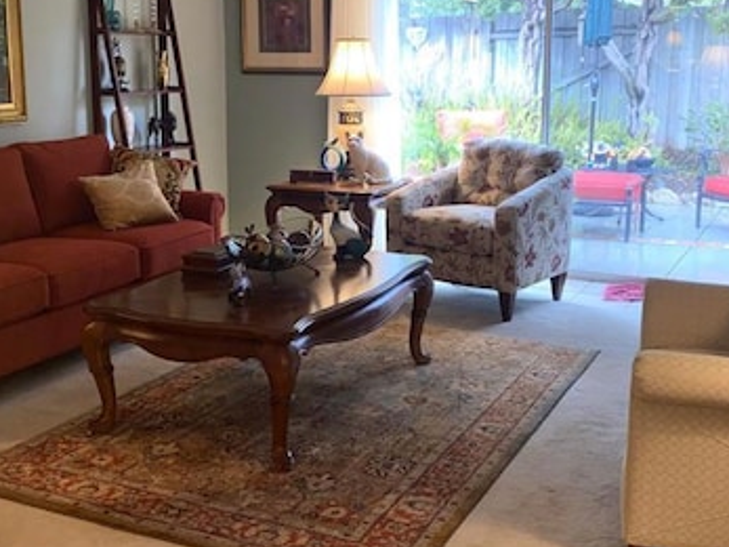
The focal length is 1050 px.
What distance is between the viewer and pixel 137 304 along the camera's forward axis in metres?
3.59

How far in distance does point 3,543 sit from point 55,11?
336 cm

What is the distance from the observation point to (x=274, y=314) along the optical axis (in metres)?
3.45

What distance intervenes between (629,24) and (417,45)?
4.28 ft

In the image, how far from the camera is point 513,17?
622 cm

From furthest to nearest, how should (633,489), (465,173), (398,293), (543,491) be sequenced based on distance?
1. (465,173)
2. (398,293)
3. (543,491)
4. (633,489)

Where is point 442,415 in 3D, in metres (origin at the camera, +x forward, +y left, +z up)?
(3.90, -0.28, -0.52)

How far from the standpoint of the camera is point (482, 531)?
304 cm

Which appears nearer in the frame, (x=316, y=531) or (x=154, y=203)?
(x=316, y=531)

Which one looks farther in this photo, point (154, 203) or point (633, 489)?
point (154, 203)

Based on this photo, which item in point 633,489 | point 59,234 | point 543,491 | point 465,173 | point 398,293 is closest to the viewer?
point 633,489

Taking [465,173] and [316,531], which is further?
[465,173]

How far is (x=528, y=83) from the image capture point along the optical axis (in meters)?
6.26

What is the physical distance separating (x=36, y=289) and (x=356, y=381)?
1314 millimetres

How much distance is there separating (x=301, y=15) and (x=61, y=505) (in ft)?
13.8

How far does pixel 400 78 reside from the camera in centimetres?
658

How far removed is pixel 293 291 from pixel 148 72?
3015mm

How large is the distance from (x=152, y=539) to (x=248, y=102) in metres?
4.36

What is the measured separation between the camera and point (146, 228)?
501 centimetres

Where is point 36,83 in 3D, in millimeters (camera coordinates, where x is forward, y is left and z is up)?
(5409, 1698, 985)

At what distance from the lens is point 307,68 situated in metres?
6.69

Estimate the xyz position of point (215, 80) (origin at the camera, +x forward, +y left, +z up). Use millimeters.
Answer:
(6873, 980, 1263)

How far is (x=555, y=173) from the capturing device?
5.50 metres
